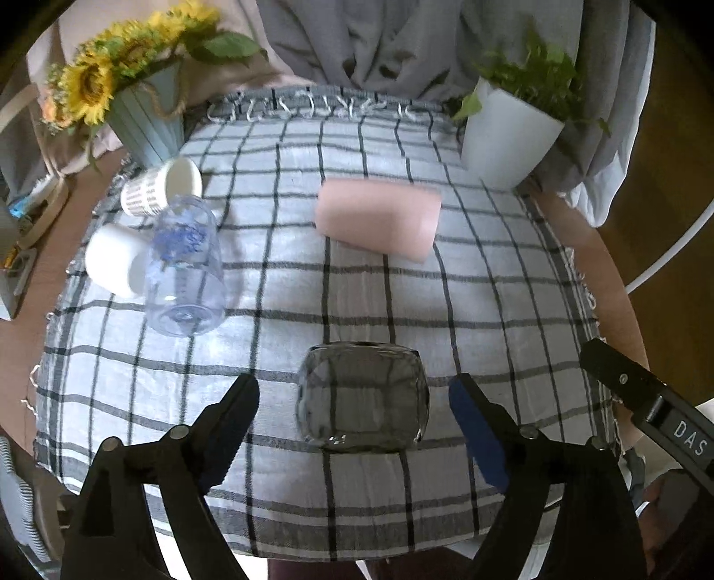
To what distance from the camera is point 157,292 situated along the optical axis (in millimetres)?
160

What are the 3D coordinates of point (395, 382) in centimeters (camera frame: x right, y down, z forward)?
(2.0, 3.8, 12.6)

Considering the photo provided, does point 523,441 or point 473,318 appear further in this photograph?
point 473,318

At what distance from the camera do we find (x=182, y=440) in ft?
0.209

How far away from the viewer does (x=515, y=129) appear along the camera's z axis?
25.9 cm

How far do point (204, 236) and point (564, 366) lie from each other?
1.249ft

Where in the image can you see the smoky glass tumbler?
[363, 397]

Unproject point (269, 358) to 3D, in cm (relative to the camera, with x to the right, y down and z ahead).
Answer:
(-6.8, 4.5, 21.3)

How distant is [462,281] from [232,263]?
0.234 metres

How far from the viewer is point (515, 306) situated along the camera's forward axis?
26.2 centimetres

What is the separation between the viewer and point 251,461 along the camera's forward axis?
17.4 cm

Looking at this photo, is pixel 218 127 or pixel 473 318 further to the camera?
pixel 218 127

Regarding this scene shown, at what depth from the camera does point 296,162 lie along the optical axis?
333mm

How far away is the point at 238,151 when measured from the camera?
339mm

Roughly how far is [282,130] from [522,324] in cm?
44.2

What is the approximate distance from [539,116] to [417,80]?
228mm

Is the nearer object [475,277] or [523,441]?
[523,441]

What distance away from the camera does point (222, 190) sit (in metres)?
0.298
